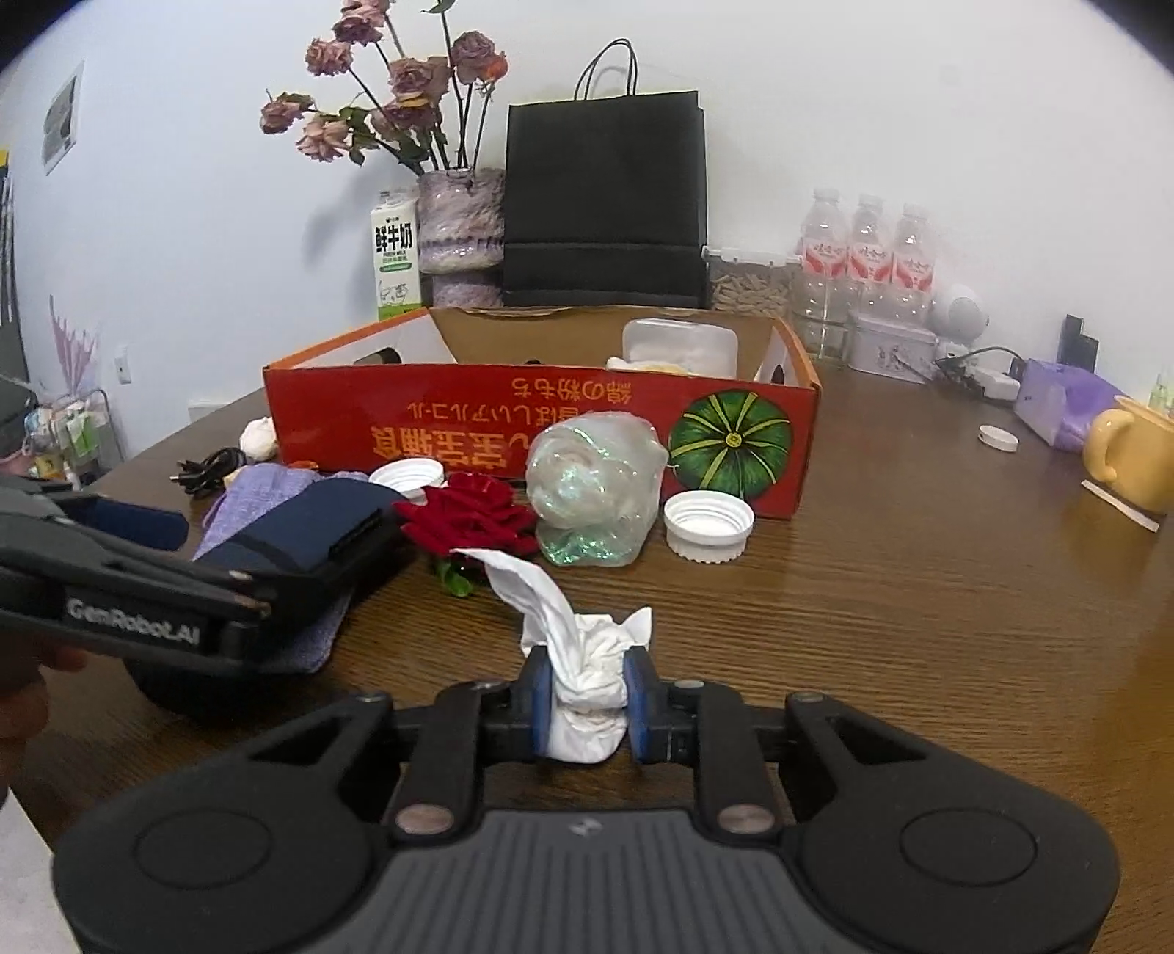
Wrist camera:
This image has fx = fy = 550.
Check whether the width of the white cap at pixel column 706, row 525 is under 0.8 inches.
no
Camera distance of the white cap at pixel column 706, row 525 in inches?
9
Need the closer of the purple tissue pack and the white tissue at pixel column 588, row 720 to the camera.
white tissue
Work out how far the white tissue at pixel column 588, row 720 is from the white label at pixel column 821, row 256. Measure in inches.
26
